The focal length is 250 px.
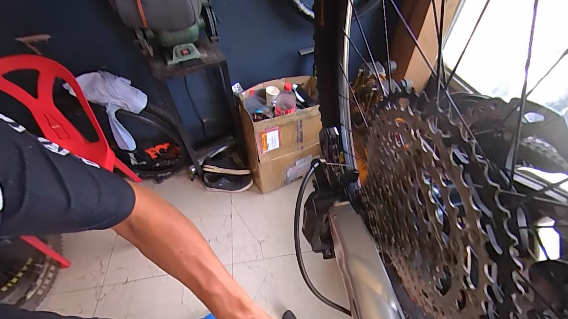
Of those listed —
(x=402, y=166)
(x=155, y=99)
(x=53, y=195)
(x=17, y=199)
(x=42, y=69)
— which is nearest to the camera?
(x=402, y=166)

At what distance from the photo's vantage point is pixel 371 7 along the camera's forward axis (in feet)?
3.64

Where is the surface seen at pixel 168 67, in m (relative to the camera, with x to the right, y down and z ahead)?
(-0.457, -0.362, 1.011)

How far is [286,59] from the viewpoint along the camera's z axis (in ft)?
4.17

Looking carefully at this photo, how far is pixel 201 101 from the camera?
1365 mm

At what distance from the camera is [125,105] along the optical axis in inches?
44.24

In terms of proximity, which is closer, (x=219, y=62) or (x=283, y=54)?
(x=219, y=62)

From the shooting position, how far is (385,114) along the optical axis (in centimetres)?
22.1

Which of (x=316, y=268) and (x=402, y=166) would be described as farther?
(x=316, y=268)

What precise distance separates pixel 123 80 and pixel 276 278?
3.721 feet

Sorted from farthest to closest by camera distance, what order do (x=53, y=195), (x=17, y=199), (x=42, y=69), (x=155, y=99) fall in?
(x=155, y=99) > (x=42, y=69) > (x=53, y=195) > (x=17, y=199)

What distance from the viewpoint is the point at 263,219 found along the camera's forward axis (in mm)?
1334

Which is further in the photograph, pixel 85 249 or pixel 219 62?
pixel 85 249

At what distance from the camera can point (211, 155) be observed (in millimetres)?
1472

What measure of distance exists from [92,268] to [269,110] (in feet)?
3.66

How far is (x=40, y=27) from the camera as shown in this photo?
1.18 metres

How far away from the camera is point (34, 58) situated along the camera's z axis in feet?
3.18

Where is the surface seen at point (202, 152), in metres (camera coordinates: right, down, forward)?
(-0.422, -0.036, 1.328)

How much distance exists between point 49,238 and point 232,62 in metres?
1.25

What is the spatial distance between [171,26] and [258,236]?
97.2cm

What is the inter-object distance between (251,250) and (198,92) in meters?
0.83

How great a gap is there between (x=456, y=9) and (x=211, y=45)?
104.4 centimetres

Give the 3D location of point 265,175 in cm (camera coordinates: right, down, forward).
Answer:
(-10.0, 8.4, 137.1)
